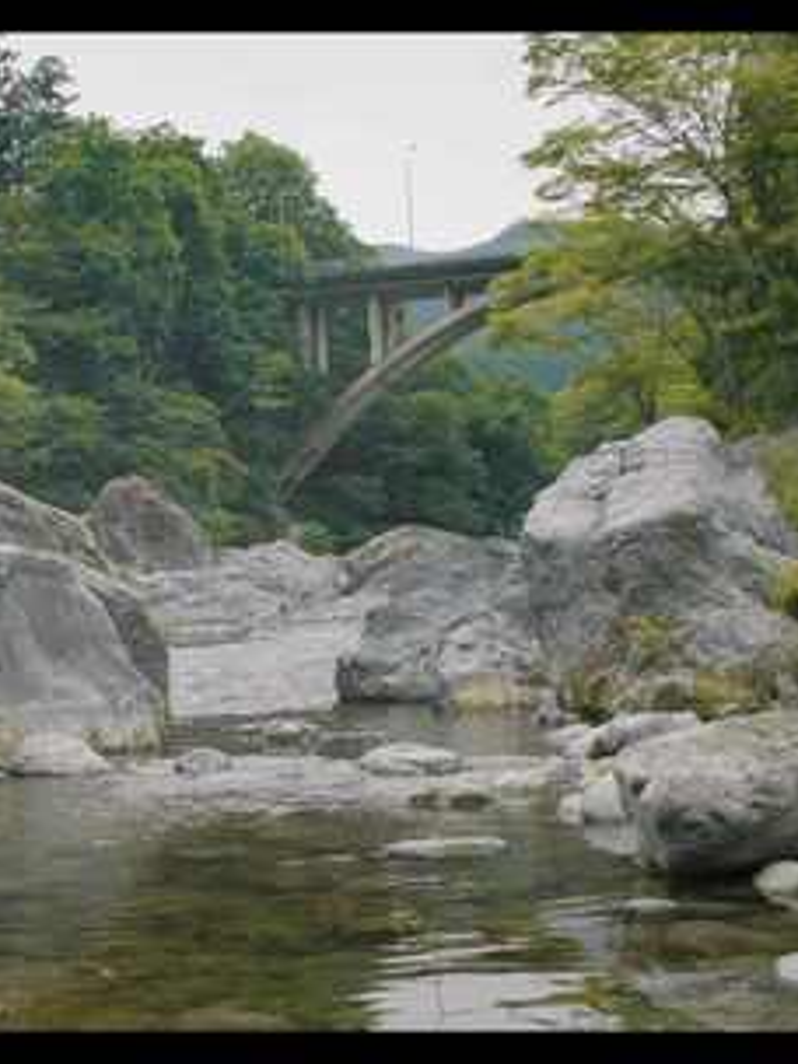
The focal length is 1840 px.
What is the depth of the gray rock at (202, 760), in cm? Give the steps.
Opposite edges: (171, 766), (233, 759)
True span: about 38.6 cm
Span in pixels = sqrt((233 - 171)^2 + (766 - 759)^2) = 62 px
Depth = focal length * true span / span in pixels = 1840 * 38.6 / 62 = 1145.5 cm
